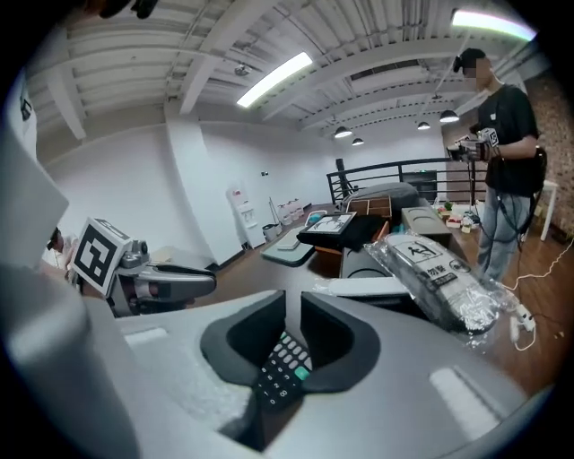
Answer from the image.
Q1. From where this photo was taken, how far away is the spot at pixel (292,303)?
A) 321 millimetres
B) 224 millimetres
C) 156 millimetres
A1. A

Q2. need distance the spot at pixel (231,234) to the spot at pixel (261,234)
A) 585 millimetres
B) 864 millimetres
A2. A

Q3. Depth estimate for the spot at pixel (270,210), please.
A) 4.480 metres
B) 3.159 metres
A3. B

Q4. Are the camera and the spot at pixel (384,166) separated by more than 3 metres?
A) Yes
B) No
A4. B

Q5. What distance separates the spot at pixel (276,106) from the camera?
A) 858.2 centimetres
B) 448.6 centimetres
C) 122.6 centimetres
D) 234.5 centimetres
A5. D

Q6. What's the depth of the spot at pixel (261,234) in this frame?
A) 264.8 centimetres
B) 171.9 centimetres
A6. A

